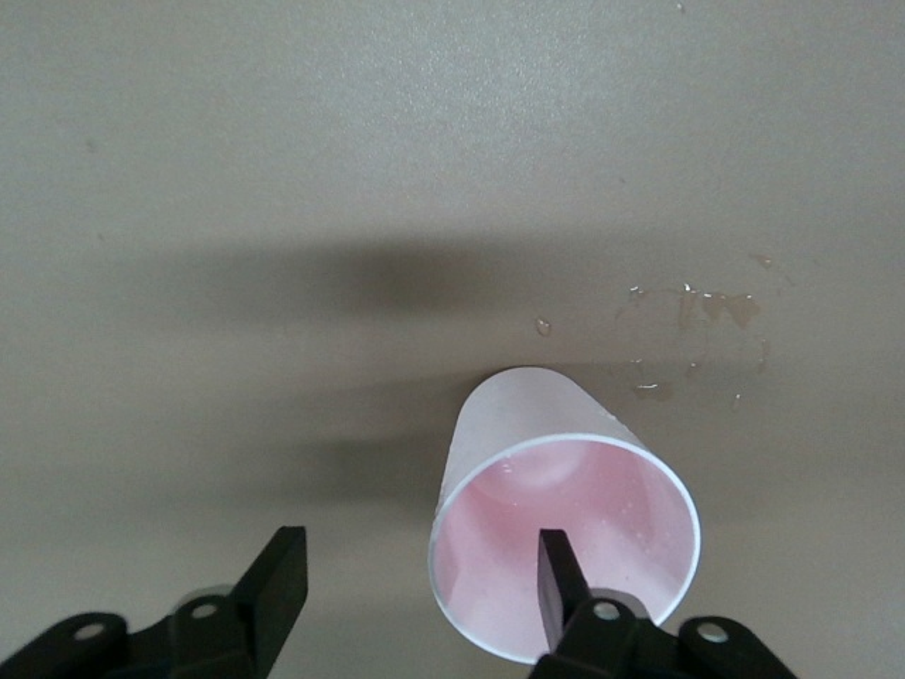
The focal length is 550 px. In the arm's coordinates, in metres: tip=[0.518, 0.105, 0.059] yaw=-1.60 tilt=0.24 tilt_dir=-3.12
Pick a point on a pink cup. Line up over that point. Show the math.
Pink cup: pixel (542, 459)
Going straight down, the gripper lands at: (429, 444)
Error right in the image: about 0.046 m
Error up in the image: about -0.005 m
Image right, in the arm's axes = (cos(yaw), sin(yaw)) = (cos(-1.60), sin(-1.60)) = (-0.029, -1.000)
Image up, in the arm's axes = (-sin(yaw), cos(yaw)) = (1.000, -0.029)
Move = error right * image right + error up * image up = 0.046 * (-0.029, -1.000) + (-0.005) * (1.000, -0.029) = (-0.006, -0.046) m
New position = tip + move = (0.518, 0.105) + (-0.006, -0.046) = (0.512, 0.059) m
Distance to move = sqrt((-0.006)^2 + (-0.046)^2) = 0.046 m
Lined up to begin with (within 0.02 m)? 0.046 >= 0.02, so no
